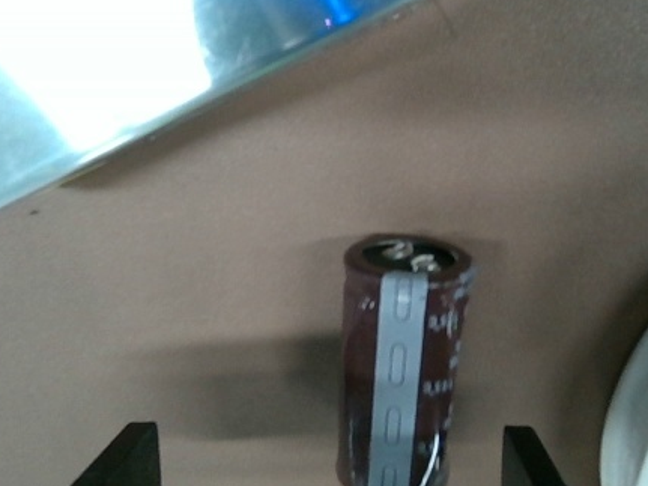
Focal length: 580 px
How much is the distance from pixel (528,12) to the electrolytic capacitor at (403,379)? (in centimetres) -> 8.6 cm
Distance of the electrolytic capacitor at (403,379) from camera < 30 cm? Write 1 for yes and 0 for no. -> 1
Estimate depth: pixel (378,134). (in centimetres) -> 13.9 cm
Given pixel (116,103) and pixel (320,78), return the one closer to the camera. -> Pixel (116,103)
